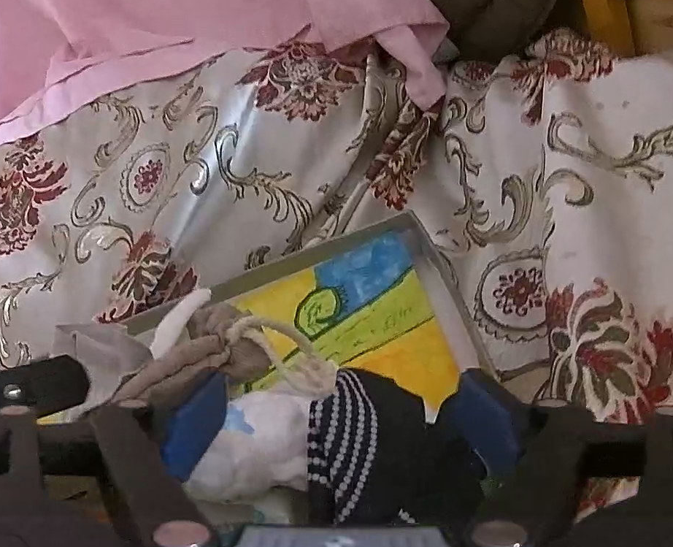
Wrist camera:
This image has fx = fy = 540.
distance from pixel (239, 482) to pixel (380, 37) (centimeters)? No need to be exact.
49 cm

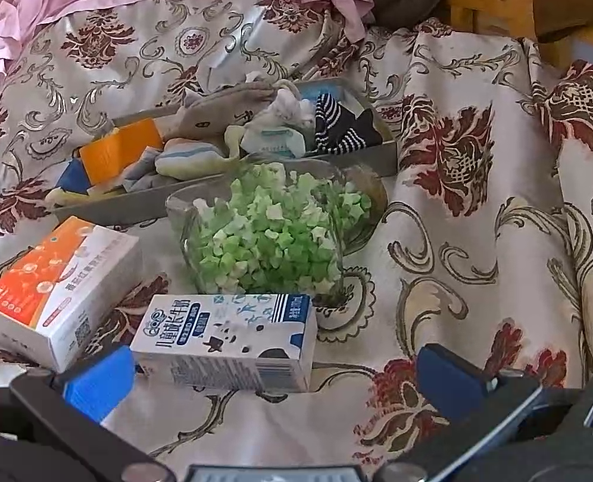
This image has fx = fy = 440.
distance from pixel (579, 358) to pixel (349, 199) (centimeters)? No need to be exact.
21 cm

